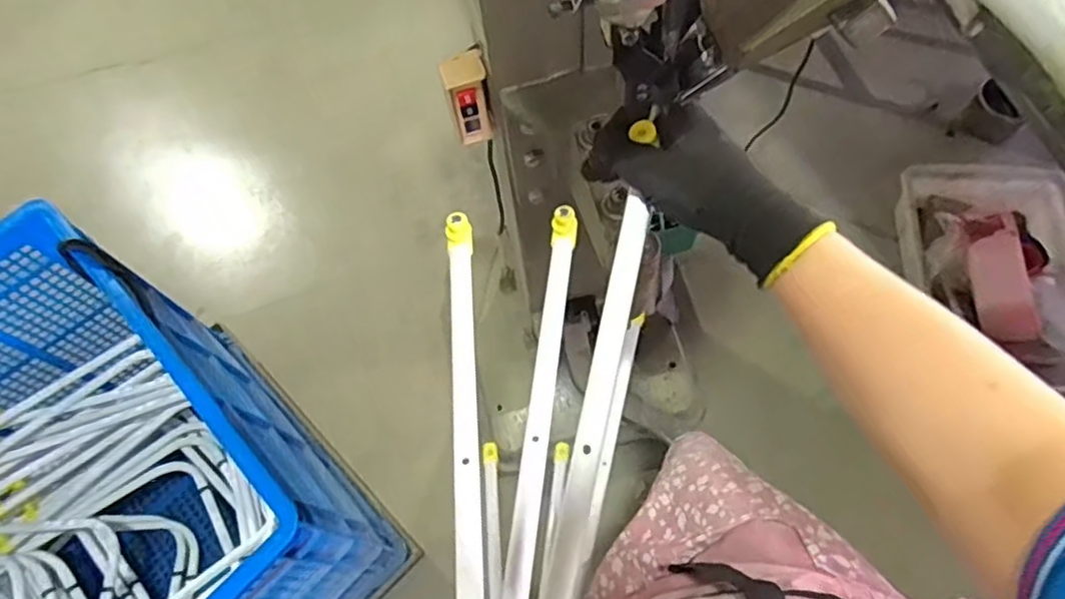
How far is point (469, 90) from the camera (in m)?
0.747
